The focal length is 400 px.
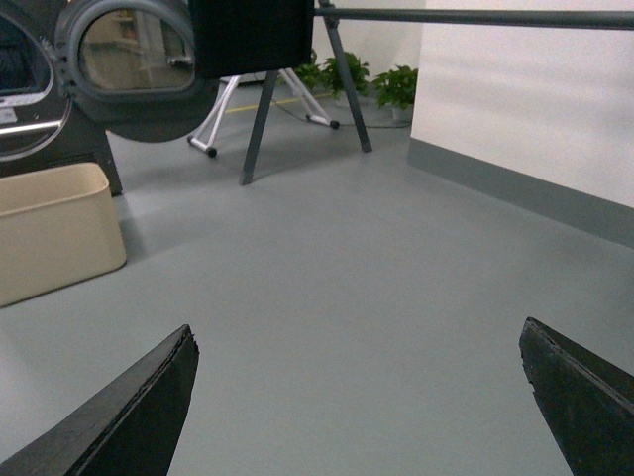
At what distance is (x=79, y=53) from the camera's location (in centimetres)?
109.5

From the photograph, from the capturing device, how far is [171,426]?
0.086 m

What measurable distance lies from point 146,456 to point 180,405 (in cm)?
1.4

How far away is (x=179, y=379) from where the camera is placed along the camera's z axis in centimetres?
8.8

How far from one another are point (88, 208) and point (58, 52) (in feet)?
1.687

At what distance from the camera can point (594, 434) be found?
0.076 m

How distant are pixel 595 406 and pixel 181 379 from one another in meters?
0.085

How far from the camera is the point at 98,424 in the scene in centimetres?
6.6

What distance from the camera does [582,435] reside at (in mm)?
79

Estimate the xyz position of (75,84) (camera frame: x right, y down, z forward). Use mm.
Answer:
(-691, -451, 1115)

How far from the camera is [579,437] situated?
0.080 meters

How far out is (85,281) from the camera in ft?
3.254

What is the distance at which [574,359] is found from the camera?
8.1 centimetres

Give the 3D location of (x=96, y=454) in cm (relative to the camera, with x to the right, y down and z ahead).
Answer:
(-3.5, 3.4, 6.2)

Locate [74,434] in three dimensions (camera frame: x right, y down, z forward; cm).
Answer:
(-4.0, 3.2, 6.4)

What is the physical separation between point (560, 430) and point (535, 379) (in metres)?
0.012
